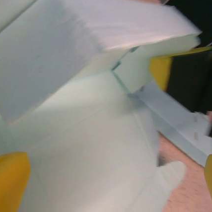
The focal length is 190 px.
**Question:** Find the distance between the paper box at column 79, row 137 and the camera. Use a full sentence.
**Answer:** The photo places the paper box at column 79, row 137 at a depth of 0.193 m.

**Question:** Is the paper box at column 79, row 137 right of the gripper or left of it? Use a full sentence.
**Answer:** The lateral correction needed for the paper box at column 79, row 137 is to the left.

